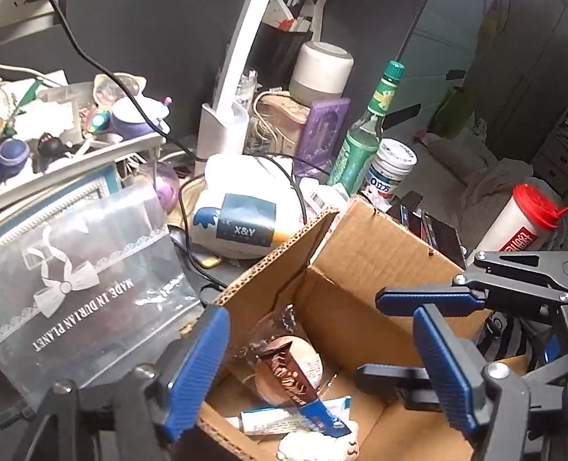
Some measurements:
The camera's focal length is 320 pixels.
Query: Of the two, the point at (284, 409) and the point at (333, 115), which is closest to the camera?
Result: the point at (284, 409)
Query: Distance from the point at (284, 409) to the point at (333, 115) (m)?
Result: 0.424 m
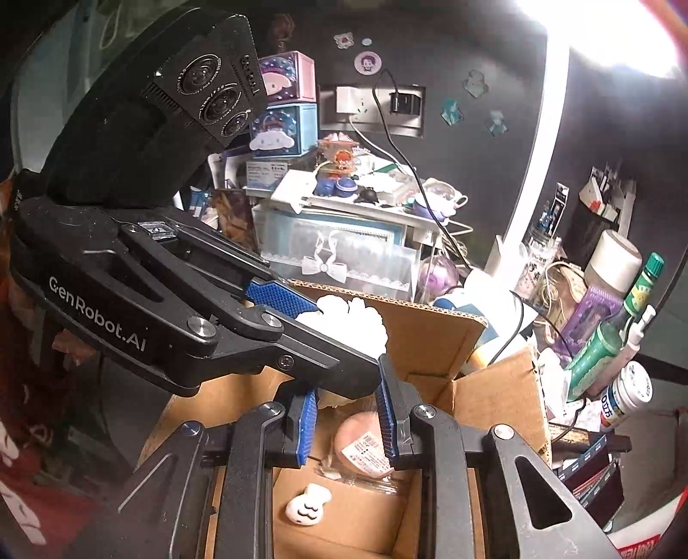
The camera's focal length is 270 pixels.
Query: Of the two, the point at (428, 174) and the point at (343, 439), which is closest to the camera?
Result: the point at (343, 439)
Query: Distance from the point at (343, 439) to the point at (326, 257) (m)?
Result: 0.228 m
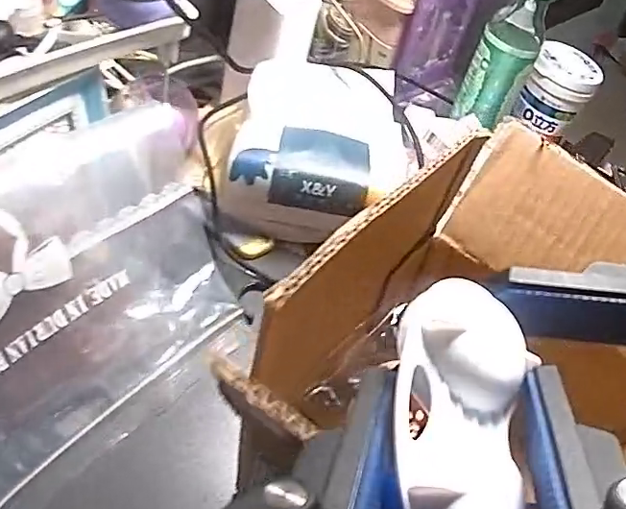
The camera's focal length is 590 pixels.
Query: Of the two, the point at (270, 444) and the point at (523, 257), which is closest to the camera?
Result: the point at (270, 444)
Query: Distance from the point at (523, 257) to the point at (147, 171) (m)?
Result: 0.200 m
